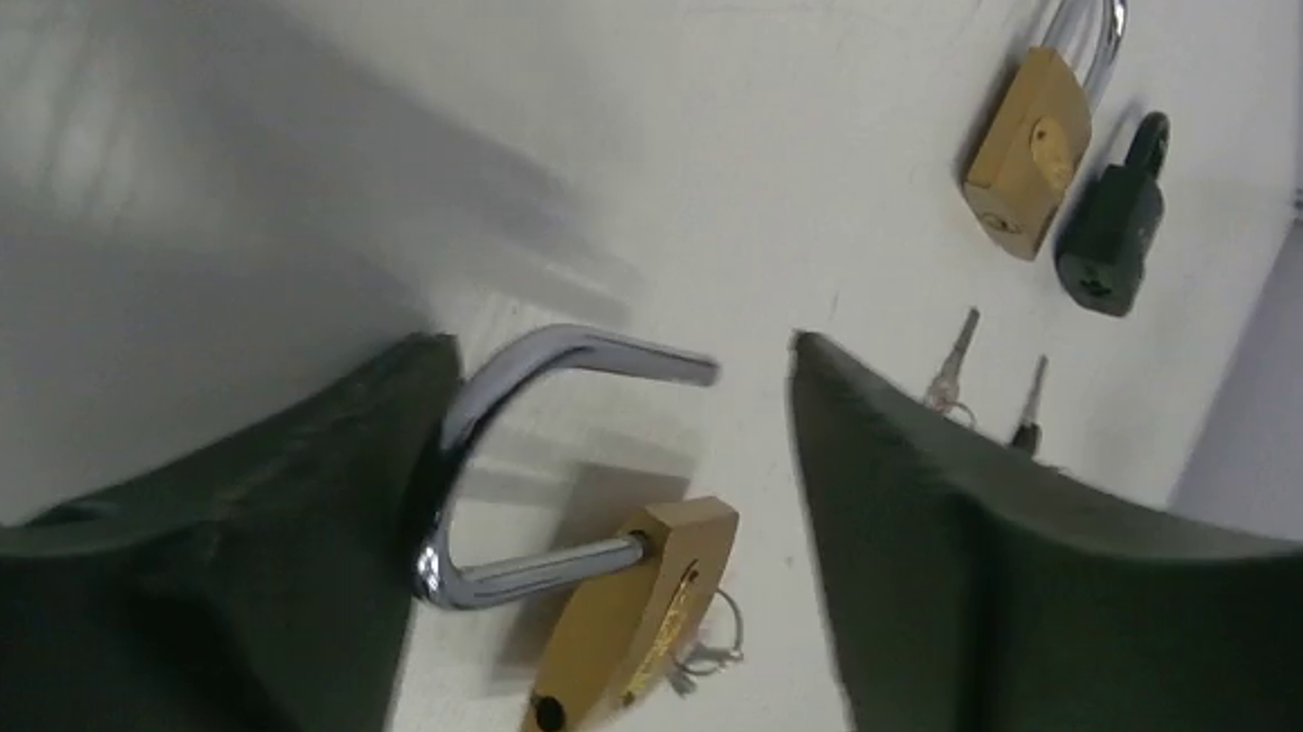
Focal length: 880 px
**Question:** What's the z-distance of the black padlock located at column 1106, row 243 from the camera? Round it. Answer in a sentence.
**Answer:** Looking through the camera, the black padlock located at column 1106, row 243 is about 0.36 metres away.

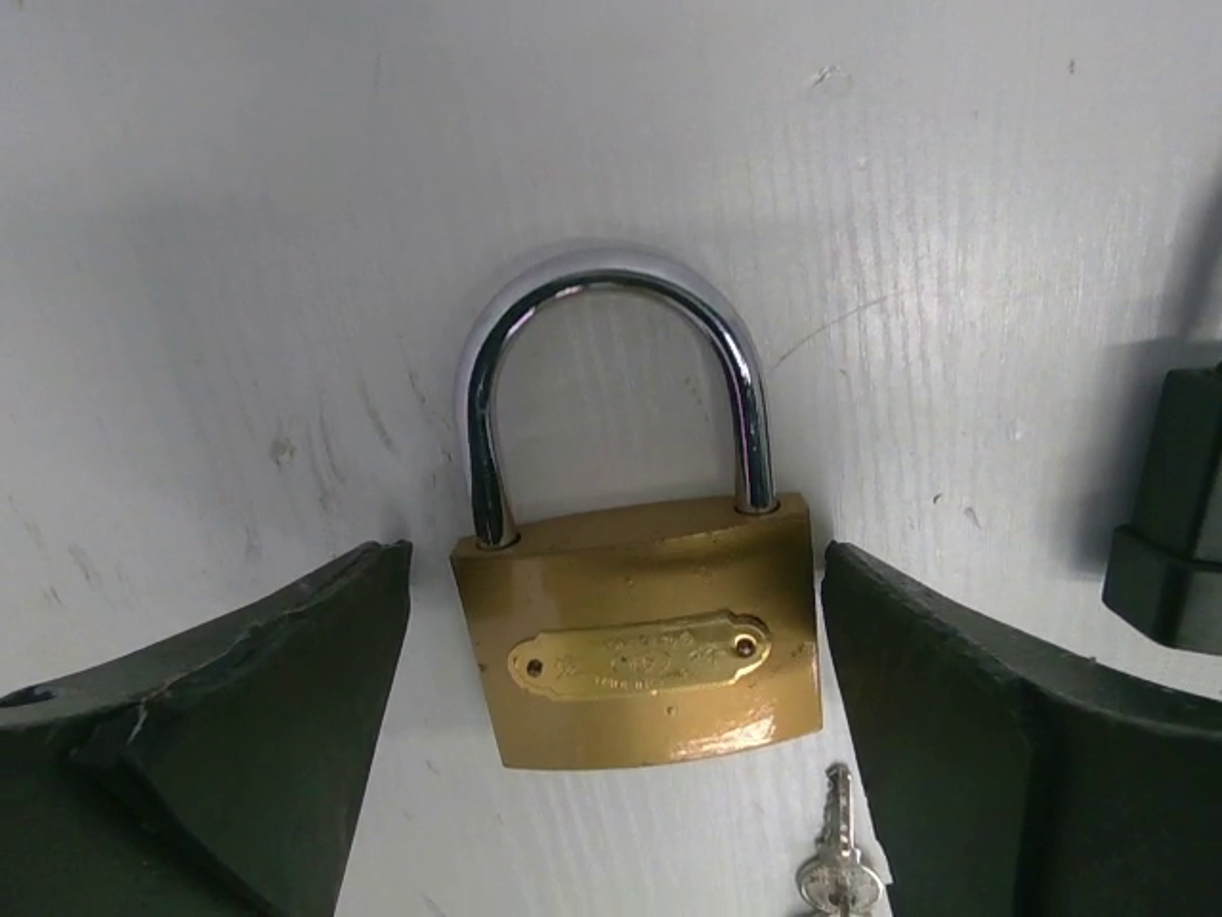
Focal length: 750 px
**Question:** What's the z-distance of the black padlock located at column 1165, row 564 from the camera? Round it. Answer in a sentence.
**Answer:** Looking through the camera, the black padlock located at column 1165, row 564 is about 0.13 metres away.

